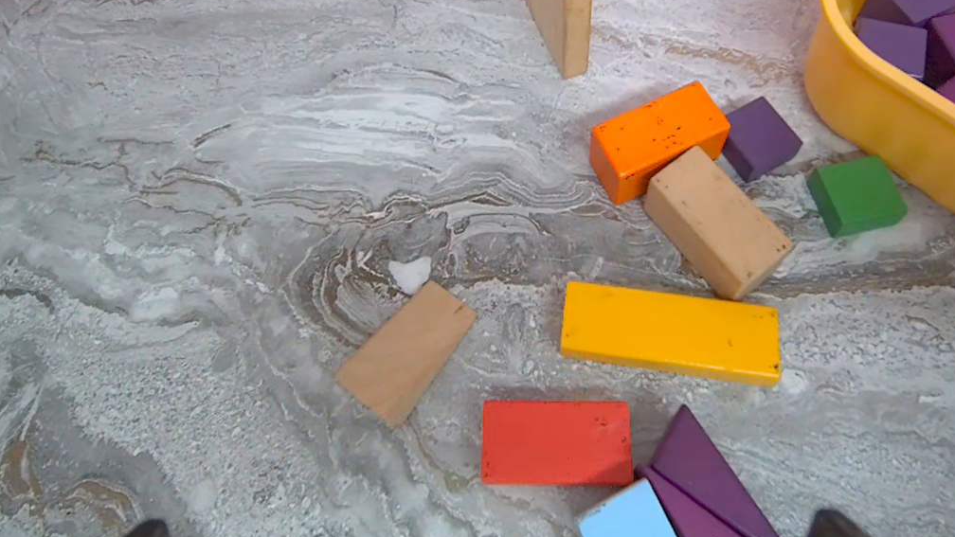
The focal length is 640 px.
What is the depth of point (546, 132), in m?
0.342
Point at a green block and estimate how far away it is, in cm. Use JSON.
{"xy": [855, 186], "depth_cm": 29.4}
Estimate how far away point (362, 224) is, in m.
0.328
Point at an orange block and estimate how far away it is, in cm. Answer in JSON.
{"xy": [678, 123], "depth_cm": 30.2}
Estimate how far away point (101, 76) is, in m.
0.392
